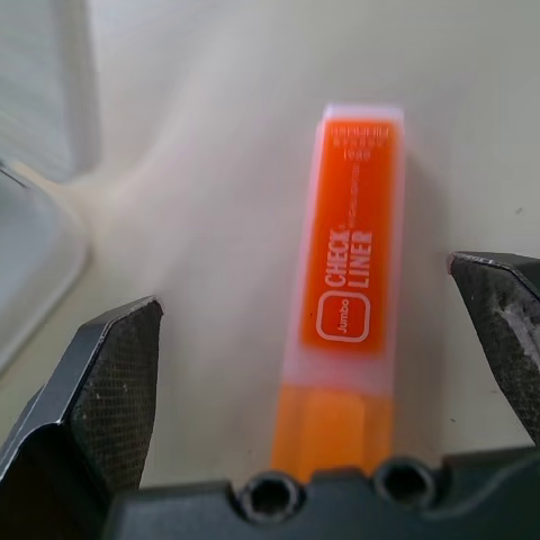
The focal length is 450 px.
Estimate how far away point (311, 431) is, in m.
0.092
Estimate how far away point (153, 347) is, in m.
0.094
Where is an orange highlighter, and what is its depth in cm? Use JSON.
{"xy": [334, 422], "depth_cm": 9.3}
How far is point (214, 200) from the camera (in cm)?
13.0
